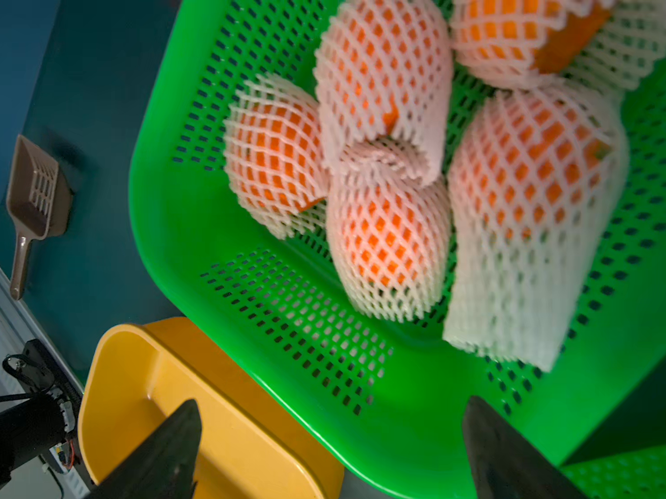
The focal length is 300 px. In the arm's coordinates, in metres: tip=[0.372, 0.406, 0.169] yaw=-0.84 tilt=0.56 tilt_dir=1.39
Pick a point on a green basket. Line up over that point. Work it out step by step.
Green basket: at (376, 385)
Going straight down, the gripper lands at: (391, 320)
Gap right in the image ≈ -0.001 m
Gap up in the image ≈ -0.025 m
Image right, in the arm's axes = (cos(yaw), sin(yaw)) = (cos(-0.84), sin(-0.84)) = (0.667, -0.745)
Image up, in the arm's axes = (-sin(yaw), cos(yaw)) = (0.745, 0.667)
Move = gap right × image right + gap up × image up = -0.001 × (0.667, -0.745) + (-0.025) × (0.745, 0.667) = (-0.019, -0.016) m
Target = tip + move = (0.372, 0.406) + (-0.019, -0.016) = (0.353, 0.390) m
Distance to move = √((-0.019)² + (-0.016)²) = 0.025 m
Already lined up (within 0.02 m)? 0.025 ≥ 0.02, so no
